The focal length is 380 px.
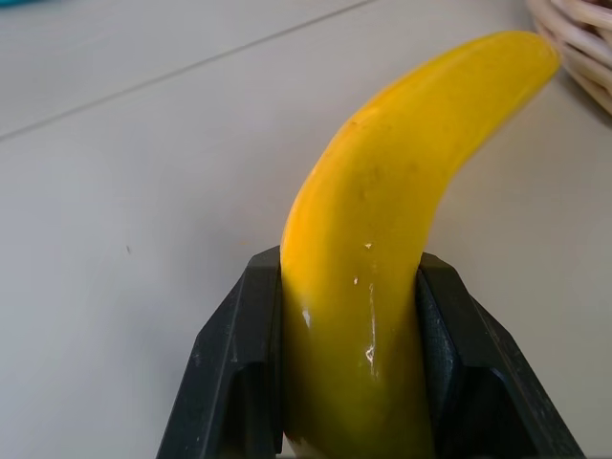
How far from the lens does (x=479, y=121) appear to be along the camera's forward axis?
104mm

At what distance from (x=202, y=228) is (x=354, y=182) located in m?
0.056

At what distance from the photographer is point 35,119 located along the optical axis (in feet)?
0.497

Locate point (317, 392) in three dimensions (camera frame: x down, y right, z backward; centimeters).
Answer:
(2.9, 0.2, -6.8)

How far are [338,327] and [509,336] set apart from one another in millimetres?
29

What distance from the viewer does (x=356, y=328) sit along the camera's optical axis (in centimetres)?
6.8

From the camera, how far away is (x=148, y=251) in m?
0.113

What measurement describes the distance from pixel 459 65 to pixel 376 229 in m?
0.061

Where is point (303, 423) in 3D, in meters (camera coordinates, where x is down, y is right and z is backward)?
(0.035, -0.001, -0.069)

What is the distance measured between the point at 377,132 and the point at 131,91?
0.121 metres

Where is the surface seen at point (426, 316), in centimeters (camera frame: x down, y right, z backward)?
(1.6, 2.2, -7.1)

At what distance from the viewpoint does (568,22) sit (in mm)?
135

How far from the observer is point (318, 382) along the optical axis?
2.69 inches

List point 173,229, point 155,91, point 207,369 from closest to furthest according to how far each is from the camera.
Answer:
point 207,369, point 173,229, point 155,91

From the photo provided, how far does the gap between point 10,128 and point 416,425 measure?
178 millimetres

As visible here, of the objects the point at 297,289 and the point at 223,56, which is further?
the point at 223,56

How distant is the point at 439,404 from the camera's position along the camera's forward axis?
0.064m

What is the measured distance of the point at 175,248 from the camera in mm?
112

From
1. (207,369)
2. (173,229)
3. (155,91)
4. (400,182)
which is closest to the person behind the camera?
(207,369)

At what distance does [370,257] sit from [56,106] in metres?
0.153

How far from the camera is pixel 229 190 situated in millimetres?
123

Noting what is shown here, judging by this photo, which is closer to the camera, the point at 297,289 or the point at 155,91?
the point at 297,289

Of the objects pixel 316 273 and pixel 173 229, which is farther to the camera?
pixel 173 229
